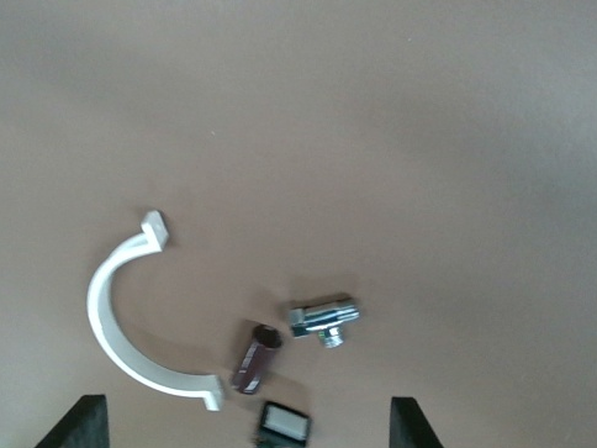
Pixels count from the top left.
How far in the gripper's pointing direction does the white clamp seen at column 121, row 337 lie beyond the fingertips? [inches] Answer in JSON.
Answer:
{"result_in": 11.3}
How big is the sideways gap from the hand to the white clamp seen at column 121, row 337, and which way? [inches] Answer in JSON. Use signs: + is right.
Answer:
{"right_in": -5.5}
